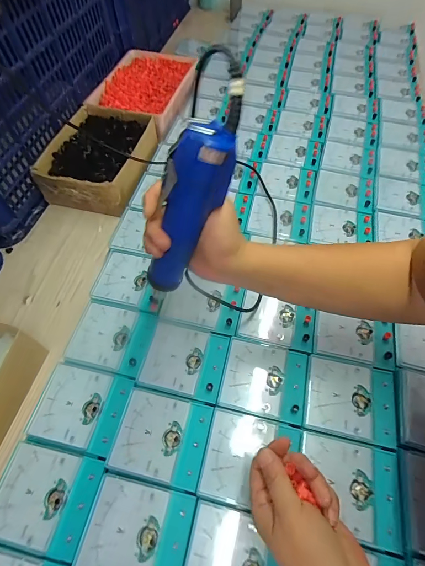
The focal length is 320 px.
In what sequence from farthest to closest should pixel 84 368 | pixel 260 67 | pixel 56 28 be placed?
pixel 260 67 > pixel 56 28 > pixel 84 368

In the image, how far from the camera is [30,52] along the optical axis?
0.56 metres

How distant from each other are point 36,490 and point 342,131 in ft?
2.83

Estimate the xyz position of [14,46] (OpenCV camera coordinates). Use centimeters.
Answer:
(-32.6, -38.8, 52.1)

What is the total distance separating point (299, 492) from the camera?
28.0 cm

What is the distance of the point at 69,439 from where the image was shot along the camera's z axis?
0.40m

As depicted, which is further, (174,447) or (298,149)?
(298,149)

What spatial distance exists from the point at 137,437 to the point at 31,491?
0.13 metres

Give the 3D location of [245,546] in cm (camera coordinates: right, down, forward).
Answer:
(3.5, 28.4, 34.2)

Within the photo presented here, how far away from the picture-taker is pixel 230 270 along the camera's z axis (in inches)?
12.75

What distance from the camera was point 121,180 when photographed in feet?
2.01

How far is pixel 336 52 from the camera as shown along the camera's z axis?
92.7 cm

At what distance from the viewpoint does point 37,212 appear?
0.65 meters

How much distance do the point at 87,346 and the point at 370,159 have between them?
673 mm

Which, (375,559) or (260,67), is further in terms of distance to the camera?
(260,67)

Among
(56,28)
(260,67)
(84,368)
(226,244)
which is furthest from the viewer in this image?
(260,67)

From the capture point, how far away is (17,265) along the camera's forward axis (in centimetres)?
58.0

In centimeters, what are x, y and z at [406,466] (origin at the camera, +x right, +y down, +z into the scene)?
(23.0, 21.8, 37.6)

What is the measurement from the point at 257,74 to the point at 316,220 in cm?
53.1

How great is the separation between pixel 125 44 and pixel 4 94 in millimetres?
457

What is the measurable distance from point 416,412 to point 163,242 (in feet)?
1.26

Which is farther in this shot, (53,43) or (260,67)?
(260,67)

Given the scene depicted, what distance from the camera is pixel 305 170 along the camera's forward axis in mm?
666
